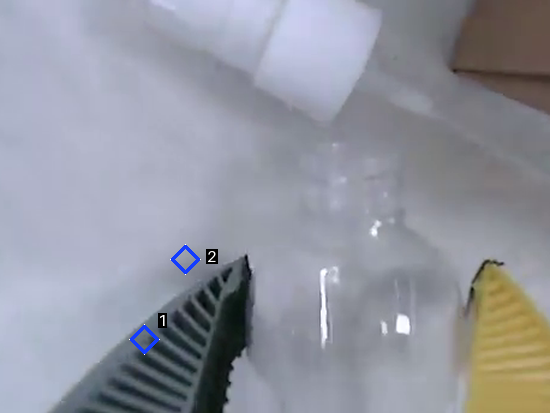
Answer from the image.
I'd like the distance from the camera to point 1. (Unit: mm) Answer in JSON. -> {"answer_mm": 99}
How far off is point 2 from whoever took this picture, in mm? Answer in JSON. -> {"answer_mm": 130}
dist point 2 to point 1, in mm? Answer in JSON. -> {"answer_mm": 33}
